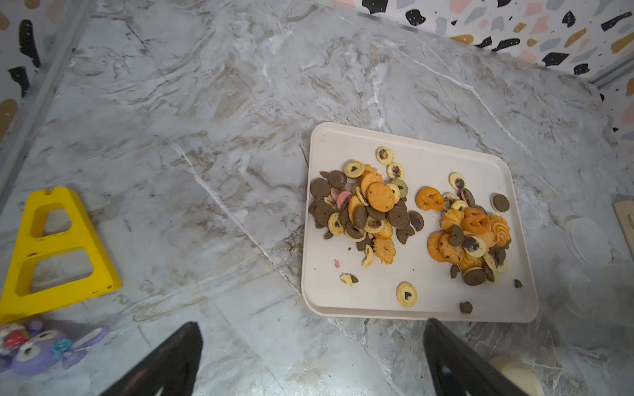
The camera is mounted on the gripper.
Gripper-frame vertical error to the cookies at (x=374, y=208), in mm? 59 millimeters down.
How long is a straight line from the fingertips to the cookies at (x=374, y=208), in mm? 244 millimeters.
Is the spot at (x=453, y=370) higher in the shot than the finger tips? No.
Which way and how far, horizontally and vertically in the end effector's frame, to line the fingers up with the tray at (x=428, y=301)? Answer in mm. 167 millimeters right and 173 millimeters down.
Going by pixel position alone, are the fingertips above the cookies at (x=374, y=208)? No.
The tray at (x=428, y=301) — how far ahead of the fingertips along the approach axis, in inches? 6.6 inches.
